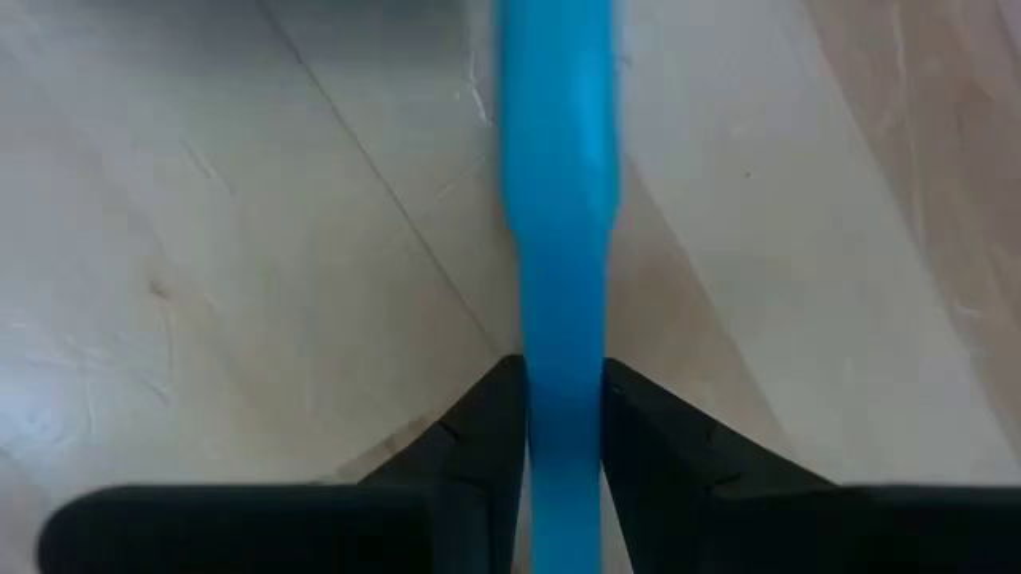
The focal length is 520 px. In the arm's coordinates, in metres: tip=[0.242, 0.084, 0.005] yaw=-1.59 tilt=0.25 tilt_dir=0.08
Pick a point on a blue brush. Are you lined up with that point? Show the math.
Blue brush: at (559, 239)
Spot straight below the gripper: (558, 375)
Gap right in the image ~ -0.002 m
Gap up in the image ~ 0.029 m
Image right, in the arm's axes = (cos(yaw), sin(yaw)) = (cos(-1.59), sin(-1.59)) = (-0.019, -1.000)
Image up, in the arm's axes = (-sin(yaw), cos(yaw)) = (1.000, -0.019)
Move = gap right * image right + gap up * image up = -0.002 * (-0.019, -1.000) + 0.029 * (1.000, -0.019) = (0.029, 0.001) m
New position = tip + move = (0.242, 0.084) + (0.029, 0.001) = (0.271, 0.085) m
Length of the move = sqrt(0.029**2 + 0.001**2) = 0.029 m
Lined up (within 0.02 m)? 0.029 >= 0.02, so no
